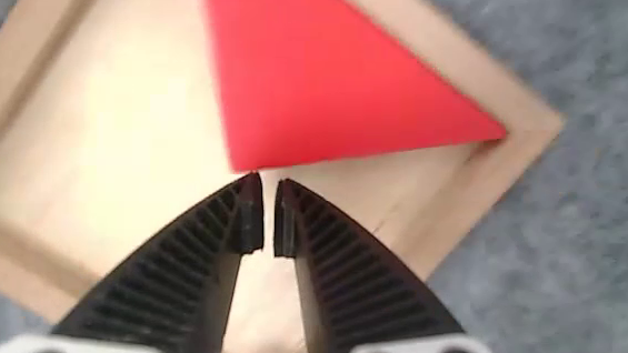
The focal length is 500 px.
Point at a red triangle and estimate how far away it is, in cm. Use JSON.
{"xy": [318, 84], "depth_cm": 12.0}
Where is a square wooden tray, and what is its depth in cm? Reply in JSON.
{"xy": [78, 140], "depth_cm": 13.0}
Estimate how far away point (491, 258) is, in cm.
14.4
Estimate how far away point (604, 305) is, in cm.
15.0
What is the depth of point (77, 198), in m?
0.13
